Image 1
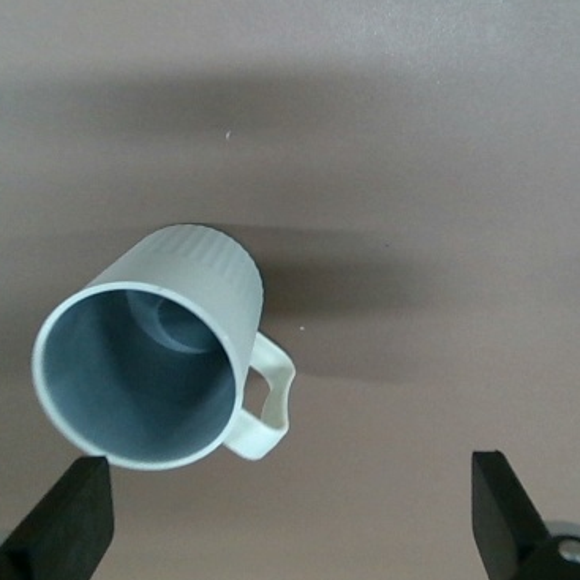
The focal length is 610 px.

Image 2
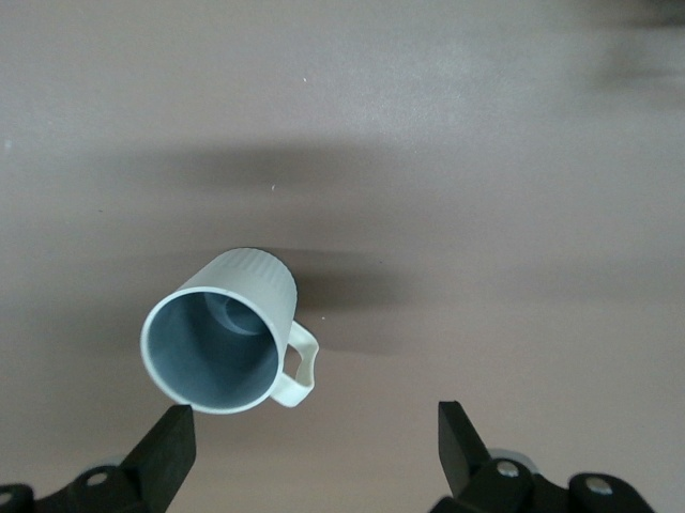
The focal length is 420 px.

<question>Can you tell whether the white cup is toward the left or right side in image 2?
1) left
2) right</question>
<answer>1) left</answer>
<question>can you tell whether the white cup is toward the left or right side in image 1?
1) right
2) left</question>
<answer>2) left</answer>
